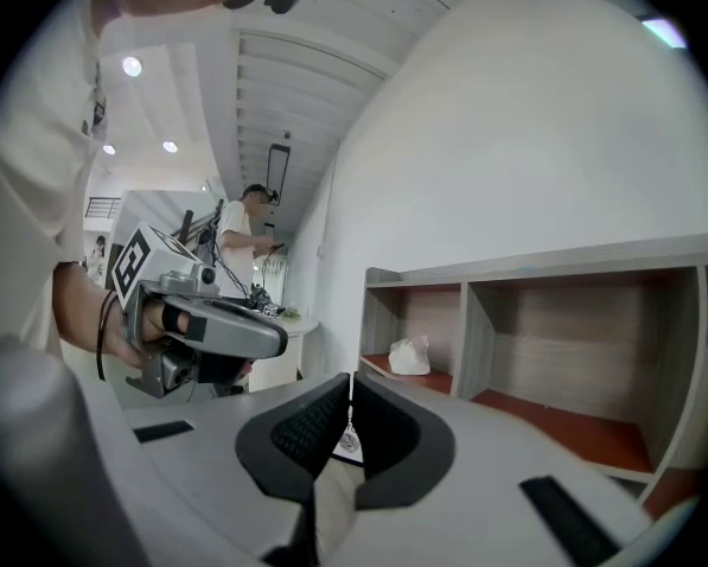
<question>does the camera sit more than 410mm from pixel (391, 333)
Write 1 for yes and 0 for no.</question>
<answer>1</answer>
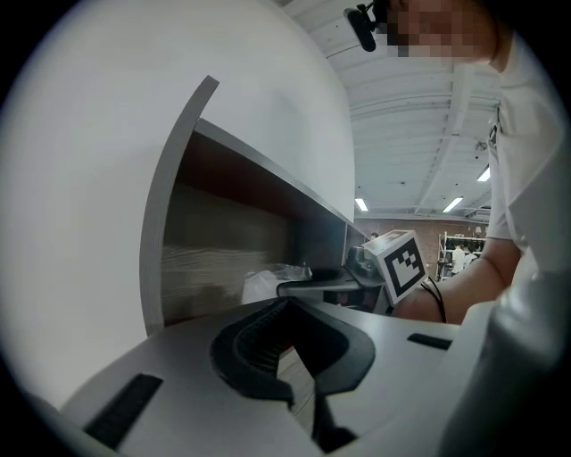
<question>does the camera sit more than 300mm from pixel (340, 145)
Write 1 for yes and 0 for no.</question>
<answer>1</answer>
